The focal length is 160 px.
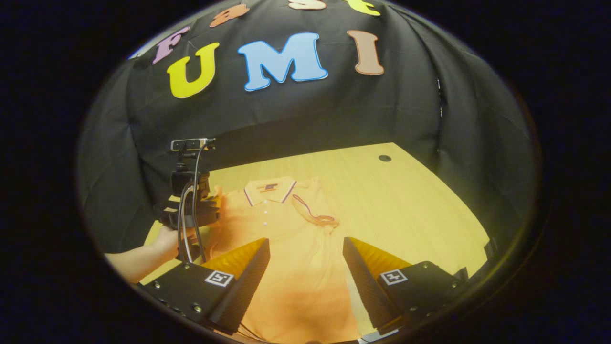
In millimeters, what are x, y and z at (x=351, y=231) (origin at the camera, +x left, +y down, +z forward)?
(-105, 143, 317)

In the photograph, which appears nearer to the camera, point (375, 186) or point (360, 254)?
point (360, 254)

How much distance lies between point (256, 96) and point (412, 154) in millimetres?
812

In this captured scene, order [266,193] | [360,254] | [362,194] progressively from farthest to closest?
1. [266,193]
2. [362,194]
3. [360,254]

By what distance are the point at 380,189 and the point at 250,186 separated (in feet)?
1.358

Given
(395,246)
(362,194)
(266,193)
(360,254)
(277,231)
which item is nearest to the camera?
(360,254)

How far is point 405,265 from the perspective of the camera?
2.95 inches

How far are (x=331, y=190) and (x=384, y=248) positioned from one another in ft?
0.805

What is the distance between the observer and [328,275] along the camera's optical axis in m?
0.231

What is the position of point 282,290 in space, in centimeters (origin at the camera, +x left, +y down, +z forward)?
(4.4, 24.3, 20.8)

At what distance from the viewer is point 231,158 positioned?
0.669m

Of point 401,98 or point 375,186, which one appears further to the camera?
point 401,98

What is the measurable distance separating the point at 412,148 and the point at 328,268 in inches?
29.00

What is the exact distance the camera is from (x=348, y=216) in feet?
1.167

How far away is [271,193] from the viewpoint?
45.1 cm

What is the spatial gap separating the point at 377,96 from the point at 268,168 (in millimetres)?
605

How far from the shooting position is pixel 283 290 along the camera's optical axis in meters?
0.207

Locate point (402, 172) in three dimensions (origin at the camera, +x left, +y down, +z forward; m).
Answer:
(-0.347, -0.015, 0.471)

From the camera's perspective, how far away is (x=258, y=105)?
1.797 ft

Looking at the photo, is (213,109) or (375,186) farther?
(213,109)

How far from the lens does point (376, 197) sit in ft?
1.296

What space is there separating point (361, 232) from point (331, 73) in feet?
2.117

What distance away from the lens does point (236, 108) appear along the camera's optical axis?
0.541 m
